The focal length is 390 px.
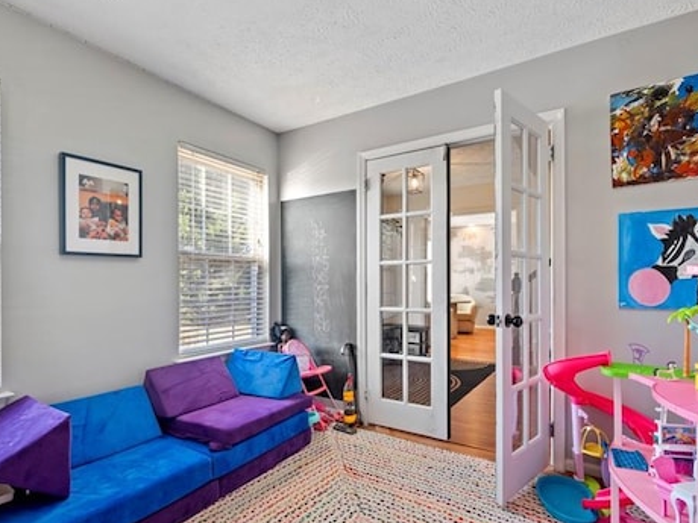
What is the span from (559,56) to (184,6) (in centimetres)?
231

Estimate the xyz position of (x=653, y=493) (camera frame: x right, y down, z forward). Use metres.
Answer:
(1.18, 0.91, 1.54)

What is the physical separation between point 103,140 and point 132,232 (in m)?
0.60

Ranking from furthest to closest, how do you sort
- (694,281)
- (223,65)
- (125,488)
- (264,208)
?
(264,208) > (223,65) > (694,281) > (125,488)

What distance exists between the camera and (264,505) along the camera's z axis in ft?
6.86

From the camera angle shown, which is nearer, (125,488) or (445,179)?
(125,488)

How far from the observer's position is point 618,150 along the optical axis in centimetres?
248

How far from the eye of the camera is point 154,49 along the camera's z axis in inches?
96.4

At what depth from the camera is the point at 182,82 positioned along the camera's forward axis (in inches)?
113

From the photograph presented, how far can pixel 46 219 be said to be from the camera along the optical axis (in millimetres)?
2127

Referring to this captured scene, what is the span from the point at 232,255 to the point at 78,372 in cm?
150

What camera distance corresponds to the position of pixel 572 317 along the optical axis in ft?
8.41

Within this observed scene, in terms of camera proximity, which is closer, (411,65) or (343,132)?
(411,65)

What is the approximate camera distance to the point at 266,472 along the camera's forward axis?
245 cm

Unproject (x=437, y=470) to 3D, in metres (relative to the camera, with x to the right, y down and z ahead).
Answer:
(0.58, 1.38, 2.53)

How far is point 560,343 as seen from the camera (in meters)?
2.56

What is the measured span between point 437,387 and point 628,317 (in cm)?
132

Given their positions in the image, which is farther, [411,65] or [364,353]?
[364,353]

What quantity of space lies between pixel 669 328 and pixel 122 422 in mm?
3242

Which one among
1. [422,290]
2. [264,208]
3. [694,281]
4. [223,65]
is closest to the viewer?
[694,281]

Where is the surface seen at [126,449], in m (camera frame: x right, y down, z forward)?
(-1.31, 1.11, 2.17)

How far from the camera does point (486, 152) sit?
4.66 m

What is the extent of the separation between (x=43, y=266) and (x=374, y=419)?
8.67 feet
